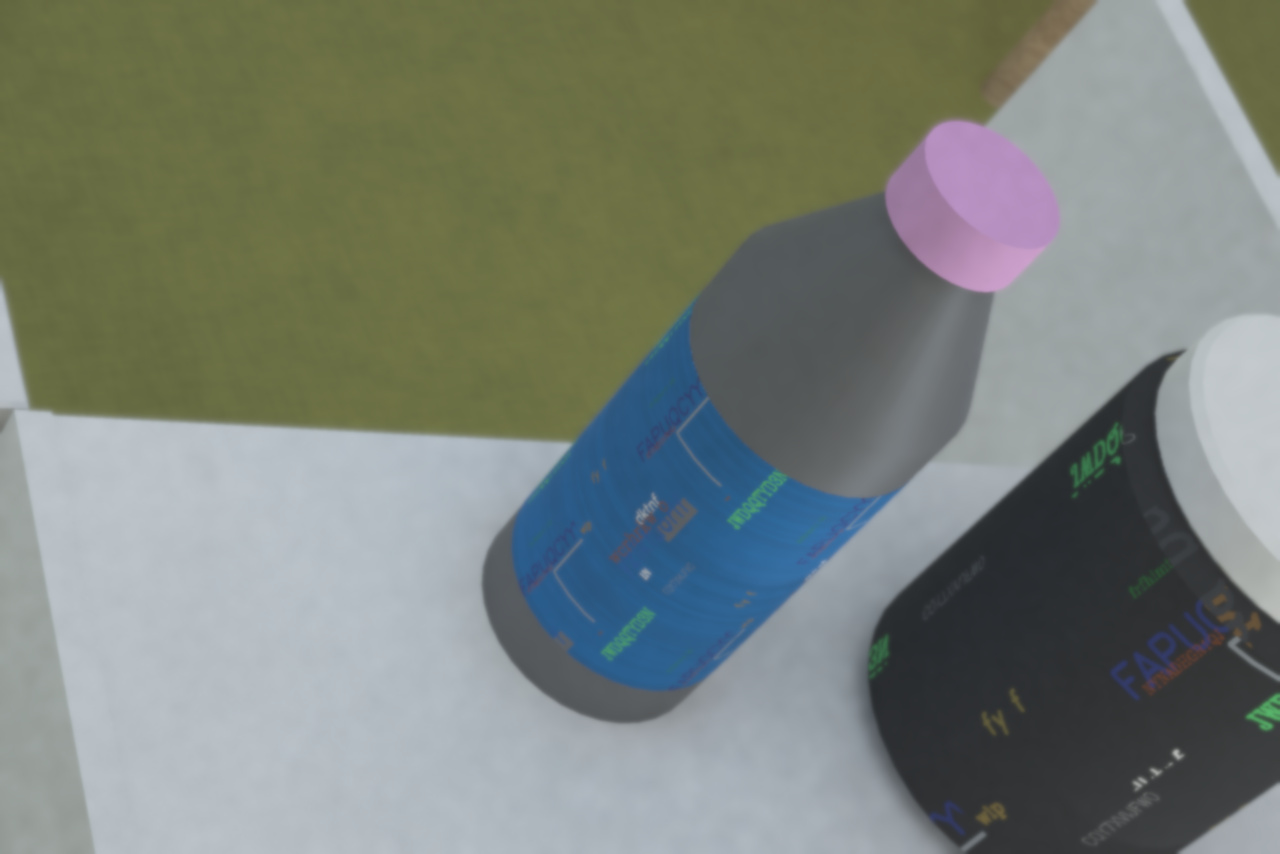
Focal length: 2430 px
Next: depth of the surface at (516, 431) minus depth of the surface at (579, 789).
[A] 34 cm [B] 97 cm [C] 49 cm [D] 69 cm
B
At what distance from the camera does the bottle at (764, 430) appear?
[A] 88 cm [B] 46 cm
B
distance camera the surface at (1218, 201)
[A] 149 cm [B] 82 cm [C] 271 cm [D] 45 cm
B
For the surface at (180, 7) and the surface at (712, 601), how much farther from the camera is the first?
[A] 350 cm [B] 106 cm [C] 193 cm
B
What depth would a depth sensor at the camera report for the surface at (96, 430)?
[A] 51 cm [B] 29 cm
A
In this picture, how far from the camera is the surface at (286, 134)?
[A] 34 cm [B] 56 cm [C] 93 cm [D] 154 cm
D
